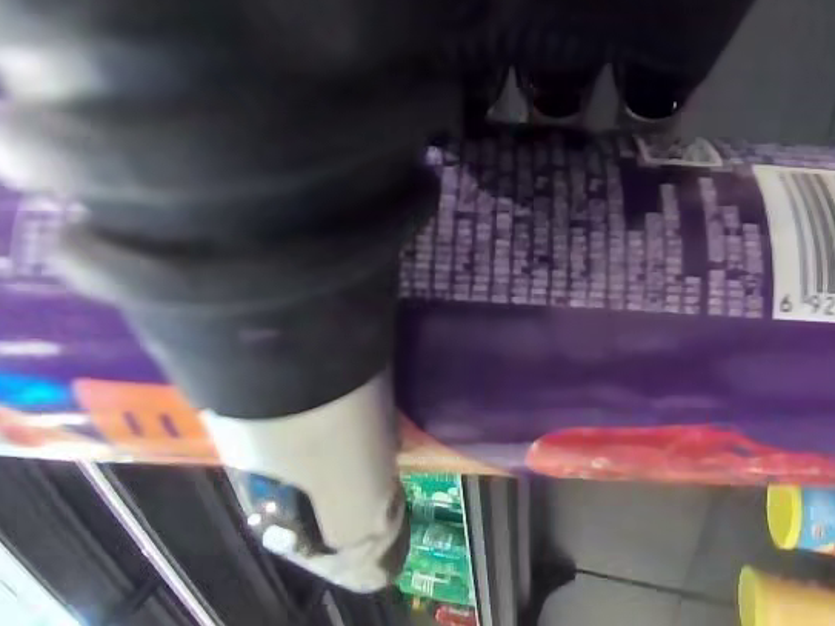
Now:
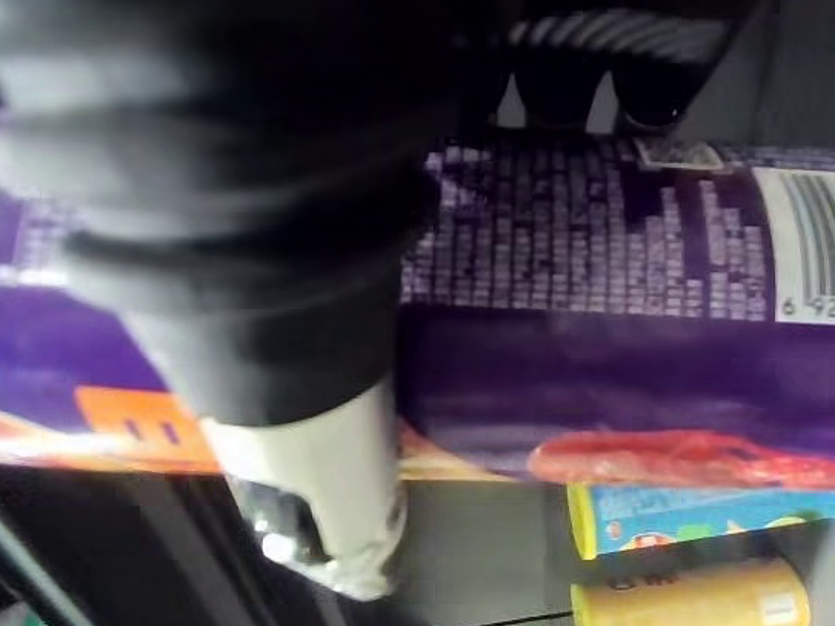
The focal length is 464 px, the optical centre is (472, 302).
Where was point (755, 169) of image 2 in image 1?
on the gripper
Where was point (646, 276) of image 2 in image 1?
moved
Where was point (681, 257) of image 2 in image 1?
moved
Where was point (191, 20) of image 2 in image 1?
on the gripper
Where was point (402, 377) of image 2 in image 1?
on the gripper
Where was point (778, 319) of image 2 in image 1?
moved
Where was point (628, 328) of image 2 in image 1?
moved
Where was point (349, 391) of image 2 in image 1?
on the gripper
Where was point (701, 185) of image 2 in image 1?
on the gripper
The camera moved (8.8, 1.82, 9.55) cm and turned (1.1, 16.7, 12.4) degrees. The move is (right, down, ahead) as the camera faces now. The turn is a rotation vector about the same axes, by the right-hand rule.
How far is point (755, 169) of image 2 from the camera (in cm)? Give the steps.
In image 1: it moves with the camera, so can't triangulate
Depth by eye ≈ 8.4 cm
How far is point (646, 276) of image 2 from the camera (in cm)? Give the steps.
In image 1: it moved, so can't triangulate
Depth by eye ≈ 7.6 cm
